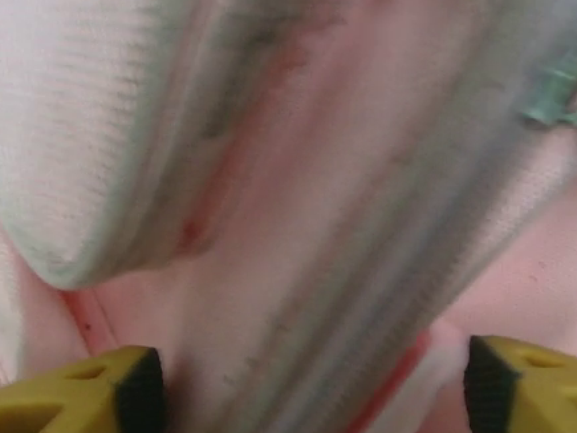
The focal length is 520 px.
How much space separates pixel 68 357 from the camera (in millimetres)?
117

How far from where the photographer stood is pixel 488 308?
0.108 metres

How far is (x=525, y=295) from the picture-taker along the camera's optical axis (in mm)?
108

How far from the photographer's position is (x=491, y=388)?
8.3 centimetres

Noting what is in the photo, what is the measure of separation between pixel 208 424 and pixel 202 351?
0.013m

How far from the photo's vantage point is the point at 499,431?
81mm

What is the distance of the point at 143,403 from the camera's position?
0.089m

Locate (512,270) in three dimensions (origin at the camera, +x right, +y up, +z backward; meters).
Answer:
(0.047, -0.011, -0.107)

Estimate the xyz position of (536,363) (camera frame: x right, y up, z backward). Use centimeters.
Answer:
(3.9, -2.3, -8.1)

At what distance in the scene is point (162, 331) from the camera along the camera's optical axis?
0.105 meters

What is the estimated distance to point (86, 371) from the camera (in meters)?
0.084
